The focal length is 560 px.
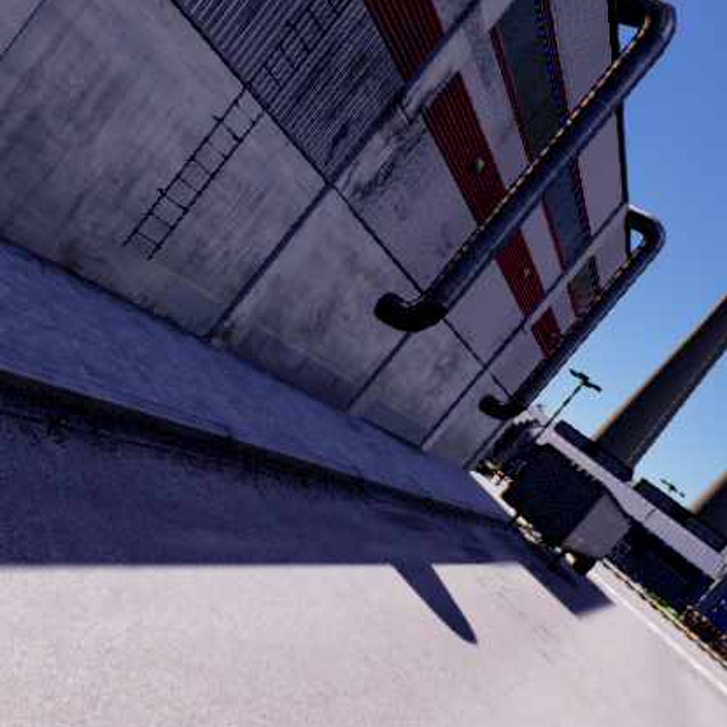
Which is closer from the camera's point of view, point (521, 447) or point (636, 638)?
point (636, 638)

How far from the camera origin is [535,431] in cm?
7786

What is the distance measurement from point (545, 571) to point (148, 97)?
22.2 meters

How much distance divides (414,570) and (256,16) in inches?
421

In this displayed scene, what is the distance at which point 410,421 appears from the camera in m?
25.4

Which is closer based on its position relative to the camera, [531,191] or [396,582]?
[396,582]

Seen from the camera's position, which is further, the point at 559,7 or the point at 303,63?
the point at 559,7

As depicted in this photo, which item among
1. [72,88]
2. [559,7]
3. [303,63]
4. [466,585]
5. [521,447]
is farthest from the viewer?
[521,447]

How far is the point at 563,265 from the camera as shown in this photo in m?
26.7

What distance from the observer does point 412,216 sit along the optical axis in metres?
16.7

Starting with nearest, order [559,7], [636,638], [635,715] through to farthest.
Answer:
[635,715] < [559,7] < [636,638]

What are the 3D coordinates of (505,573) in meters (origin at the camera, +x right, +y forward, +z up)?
(4.02, 17.22, -6.06)

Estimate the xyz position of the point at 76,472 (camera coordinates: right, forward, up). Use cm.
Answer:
(-288, 540, -108)

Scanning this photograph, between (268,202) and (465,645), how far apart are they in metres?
9.57

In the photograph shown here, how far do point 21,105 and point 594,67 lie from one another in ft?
57.8

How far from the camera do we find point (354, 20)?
37.1ft

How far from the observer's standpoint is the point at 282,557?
723 cm

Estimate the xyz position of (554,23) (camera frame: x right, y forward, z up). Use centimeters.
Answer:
(532, 1591, 963)

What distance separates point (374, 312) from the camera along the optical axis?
18.2 meters

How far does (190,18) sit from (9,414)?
7.21 metres

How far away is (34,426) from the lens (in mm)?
5500

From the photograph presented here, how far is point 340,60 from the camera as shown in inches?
459

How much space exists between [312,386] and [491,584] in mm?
7679
